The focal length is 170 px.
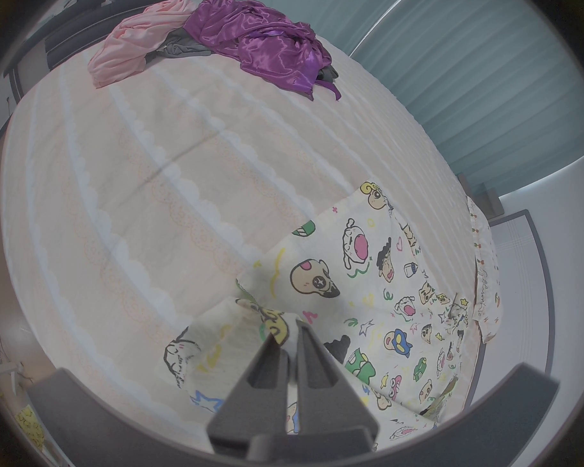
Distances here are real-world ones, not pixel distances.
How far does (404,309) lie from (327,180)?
213 mm

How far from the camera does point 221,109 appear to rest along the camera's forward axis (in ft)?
0.566

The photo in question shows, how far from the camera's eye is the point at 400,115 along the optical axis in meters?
0.552

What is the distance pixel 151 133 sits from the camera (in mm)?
128

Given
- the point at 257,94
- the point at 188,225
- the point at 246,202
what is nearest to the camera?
the point at 188,225

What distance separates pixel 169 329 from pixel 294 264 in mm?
111

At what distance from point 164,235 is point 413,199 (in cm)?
42.3

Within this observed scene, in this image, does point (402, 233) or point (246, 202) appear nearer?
point (246, 202)

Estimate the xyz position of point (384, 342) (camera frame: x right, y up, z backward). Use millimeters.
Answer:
(114, -134, -165)

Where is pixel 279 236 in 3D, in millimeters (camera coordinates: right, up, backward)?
(-12, -3, -155)

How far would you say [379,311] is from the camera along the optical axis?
0.165 meters

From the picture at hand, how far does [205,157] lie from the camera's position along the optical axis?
5.80 inches

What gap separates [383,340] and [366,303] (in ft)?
0.211

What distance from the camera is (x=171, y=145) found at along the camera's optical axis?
13.4 cm

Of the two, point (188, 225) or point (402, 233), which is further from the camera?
point (402, 233)

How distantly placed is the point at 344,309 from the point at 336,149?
0.220 metres

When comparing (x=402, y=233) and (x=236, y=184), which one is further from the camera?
(x=402, y=233)

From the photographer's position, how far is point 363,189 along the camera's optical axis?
20.9 centimetres

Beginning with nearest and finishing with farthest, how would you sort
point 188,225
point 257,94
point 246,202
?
point 188,225 < point 246,202 < point 257,94

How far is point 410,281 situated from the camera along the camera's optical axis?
0.222 m

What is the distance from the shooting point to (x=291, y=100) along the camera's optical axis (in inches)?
9.17

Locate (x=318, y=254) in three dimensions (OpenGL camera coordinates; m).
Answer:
(0.026, -0.020, -0.158)

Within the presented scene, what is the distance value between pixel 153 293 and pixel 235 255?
7.2 cm
